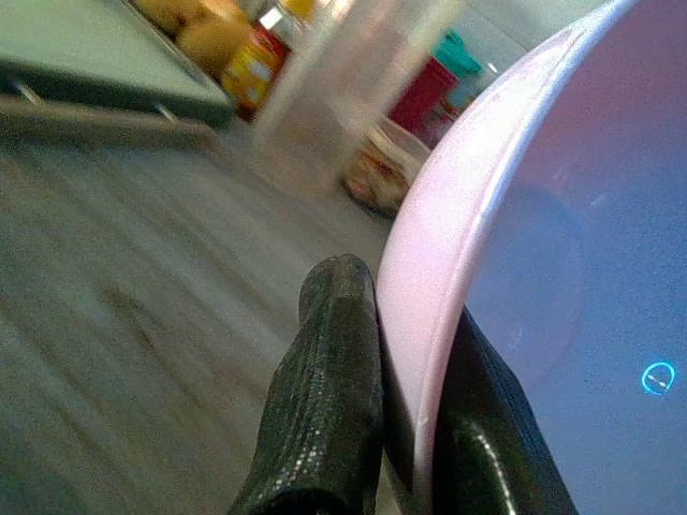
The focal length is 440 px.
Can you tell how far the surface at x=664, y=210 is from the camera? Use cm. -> 12.1 centimeters
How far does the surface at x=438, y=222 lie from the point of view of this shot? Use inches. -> 2.6 inches
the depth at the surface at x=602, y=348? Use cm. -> 13.4 centimeters
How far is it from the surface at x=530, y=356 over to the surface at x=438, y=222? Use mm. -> 81 millimeters
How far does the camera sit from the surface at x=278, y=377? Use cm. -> 6.3 centimeters
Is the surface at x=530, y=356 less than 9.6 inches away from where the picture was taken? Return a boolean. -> True
